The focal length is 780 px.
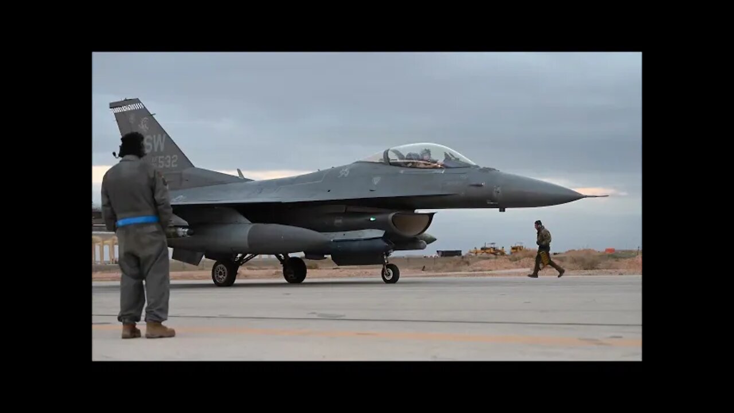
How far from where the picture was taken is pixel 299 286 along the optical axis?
16.2 m

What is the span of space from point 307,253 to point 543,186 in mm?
5357

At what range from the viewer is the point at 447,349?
553 cm

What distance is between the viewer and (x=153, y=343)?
20.3ft

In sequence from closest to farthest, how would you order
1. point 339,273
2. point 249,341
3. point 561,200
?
point 249,341, point 561,200, point 339,273

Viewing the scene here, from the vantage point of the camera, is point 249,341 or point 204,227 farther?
point 204,227

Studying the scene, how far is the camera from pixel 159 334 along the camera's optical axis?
657 cm

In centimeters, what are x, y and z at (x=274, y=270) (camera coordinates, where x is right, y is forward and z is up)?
(-469, 4000, -326)

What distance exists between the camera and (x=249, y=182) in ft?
63.1

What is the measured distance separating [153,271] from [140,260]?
0.14m

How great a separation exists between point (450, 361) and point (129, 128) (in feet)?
56.8

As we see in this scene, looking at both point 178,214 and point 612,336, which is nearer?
point 612,336

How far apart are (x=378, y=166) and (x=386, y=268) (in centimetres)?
226

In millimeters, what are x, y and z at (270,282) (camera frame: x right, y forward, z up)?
(-2487, 20203, -1956)

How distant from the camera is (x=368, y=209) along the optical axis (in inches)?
677

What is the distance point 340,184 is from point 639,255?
16527 mm

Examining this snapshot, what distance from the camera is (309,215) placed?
1780 centimetres

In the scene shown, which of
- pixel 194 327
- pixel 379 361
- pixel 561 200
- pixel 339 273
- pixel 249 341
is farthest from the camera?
pixel 339 273

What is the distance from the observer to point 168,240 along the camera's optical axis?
17359 mm

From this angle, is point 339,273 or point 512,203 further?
point 339,273

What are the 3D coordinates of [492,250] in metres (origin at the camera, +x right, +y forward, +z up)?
(9.50, 59.25, -3.31)

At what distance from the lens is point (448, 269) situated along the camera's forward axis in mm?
33219

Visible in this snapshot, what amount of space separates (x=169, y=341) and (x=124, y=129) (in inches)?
600
